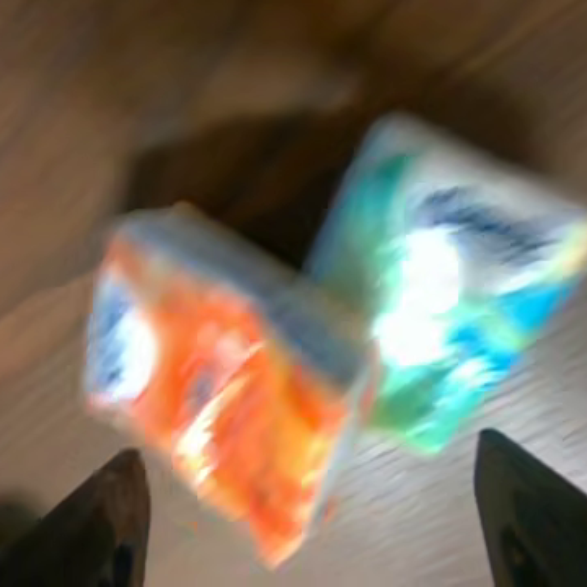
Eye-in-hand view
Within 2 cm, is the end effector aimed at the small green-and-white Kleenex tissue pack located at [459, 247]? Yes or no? No.
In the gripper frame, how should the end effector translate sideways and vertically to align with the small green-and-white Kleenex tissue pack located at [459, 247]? Go 3.4 cm to the right and 3.3 cm up.
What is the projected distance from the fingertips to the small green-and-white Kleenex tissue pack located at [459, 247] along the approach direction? It's 3.5 cm.
